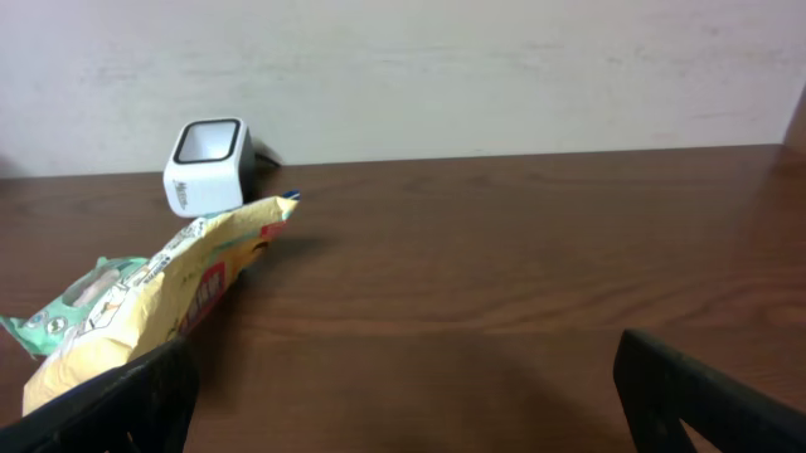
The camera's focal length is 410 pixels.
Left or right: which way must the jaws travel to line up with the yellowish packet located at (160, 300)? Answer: left
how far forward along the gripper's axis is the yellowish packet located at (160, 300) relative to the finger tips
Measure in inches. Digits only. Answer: 5.3
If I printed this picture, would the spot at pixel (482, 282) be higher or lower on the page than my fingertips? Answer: higher
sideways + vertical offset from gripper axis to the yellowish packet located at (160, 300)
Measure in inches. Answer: 5.8 to the left; 2.9 down
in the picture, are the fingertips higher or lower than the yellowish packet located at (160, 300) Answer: lower
